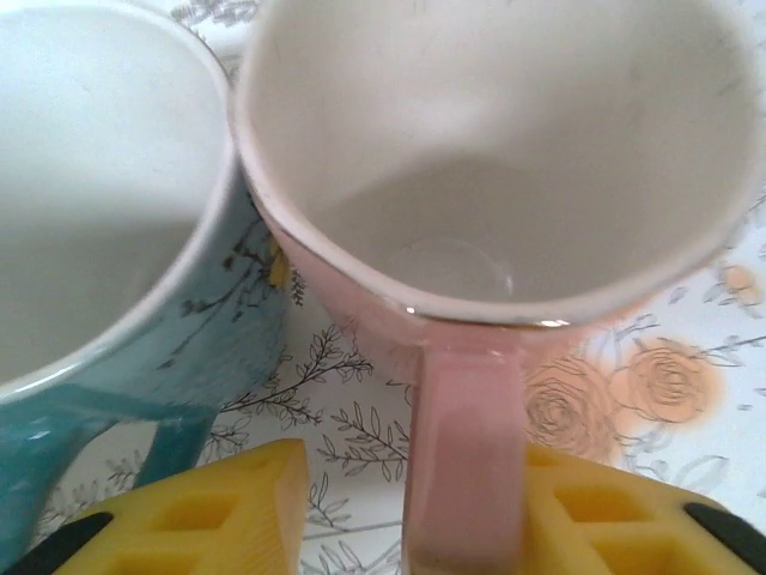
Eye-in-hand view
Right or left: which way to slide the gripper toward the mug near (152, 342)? Left, that's it.
